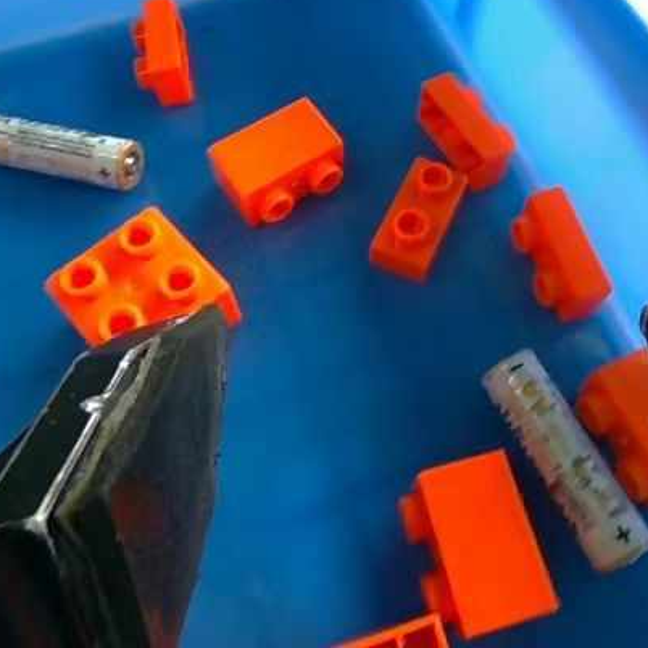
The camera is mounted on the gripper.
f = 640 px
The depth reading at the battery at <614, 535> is 12.6cm.
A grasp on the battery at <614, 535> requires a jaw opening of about 1.3cm.
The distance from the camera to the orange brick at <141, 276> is 14.3cm.
